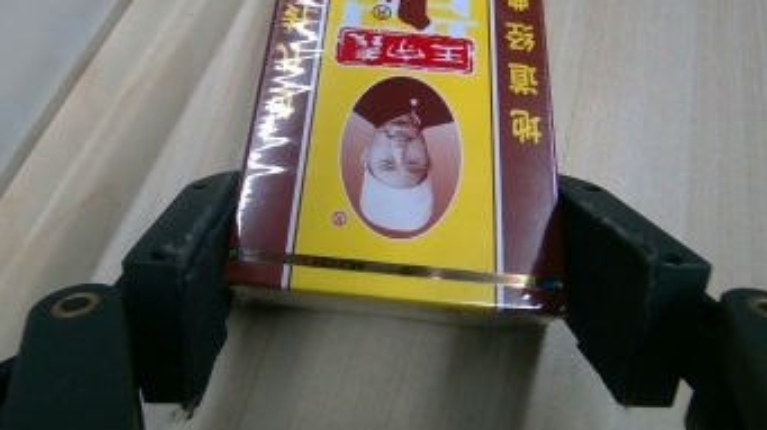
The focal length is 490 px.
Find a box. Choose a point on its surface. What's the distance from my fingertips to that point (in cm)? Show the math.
Where the fingertips would meet: at (388, 208), depth ≈ 11.4 cm
Box: at (396, 203), depth ≈ 7.9 cm
Forward = object depth - fingertip depth = 7.9 - 11.4 = -3.5 cm
Right of the fingertips ≈ -0.1 cm
Down from the fingertips ≈ -0.3 cm
Total distance = √(forward² + right² + down²) = √((-3.5)² + (-0.1)² + (-0.3)²) = 3.5 cm
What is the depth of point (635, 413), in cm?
9.5
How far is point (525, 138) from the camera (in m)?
0.083
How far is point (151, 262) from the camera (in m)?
0.063
